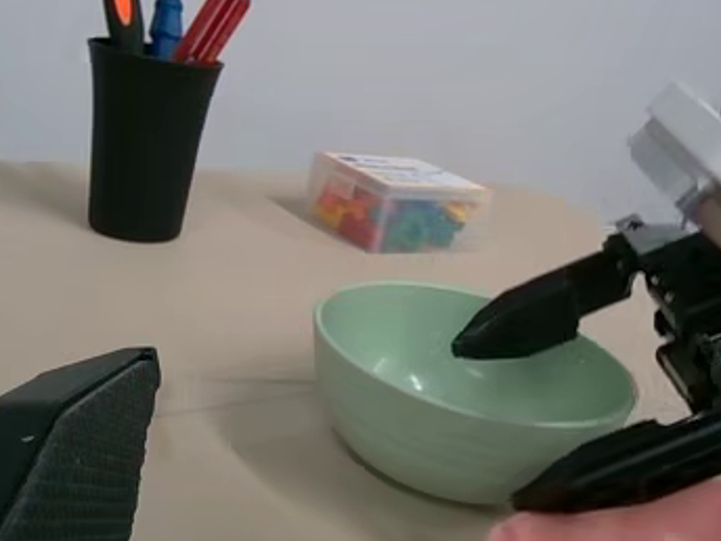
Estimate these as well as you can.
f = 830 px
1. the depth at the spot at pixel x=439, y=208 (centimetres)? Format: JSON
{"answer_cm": 65.9}
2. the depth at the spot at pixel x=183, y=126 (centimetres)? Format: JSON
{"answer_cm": 52.7}
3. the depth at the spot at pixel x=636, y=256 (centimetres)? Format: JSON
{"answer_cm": 31.9}
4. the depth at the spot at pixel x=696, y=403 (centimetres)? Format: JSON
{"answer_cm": 27.8}
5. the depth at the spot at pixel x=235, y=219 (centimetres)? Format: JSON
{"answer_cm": 65.0}
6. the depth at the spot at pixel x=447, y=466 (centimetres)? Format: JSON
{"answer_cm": 29.8}
